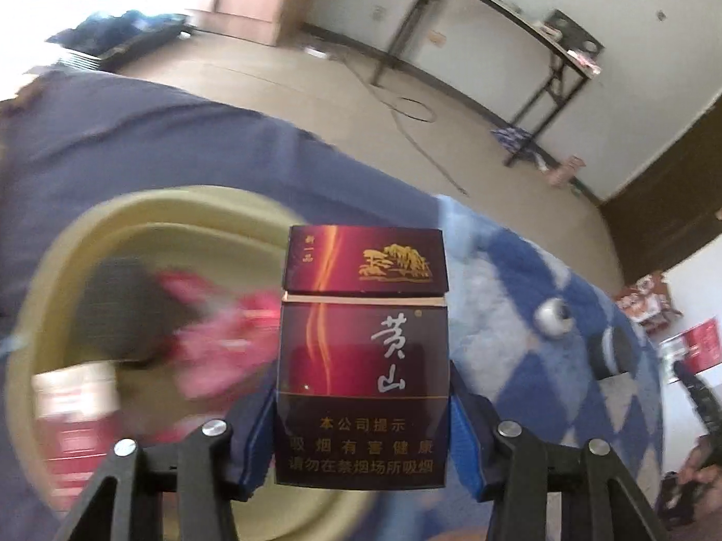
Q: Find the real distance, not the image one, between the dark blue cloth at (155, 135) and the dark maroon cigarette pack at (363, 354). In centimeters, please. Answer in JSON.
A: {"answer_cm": 31.6}
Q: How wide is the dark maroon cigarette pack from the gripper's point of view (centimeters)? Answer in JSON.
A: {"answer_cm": 5.5}
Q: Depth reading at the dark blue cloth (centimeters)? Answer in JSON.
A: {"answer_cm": 25.3}
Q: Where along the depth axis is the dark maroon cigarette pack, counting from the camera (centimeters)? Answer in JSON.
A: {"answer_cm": 9.9}
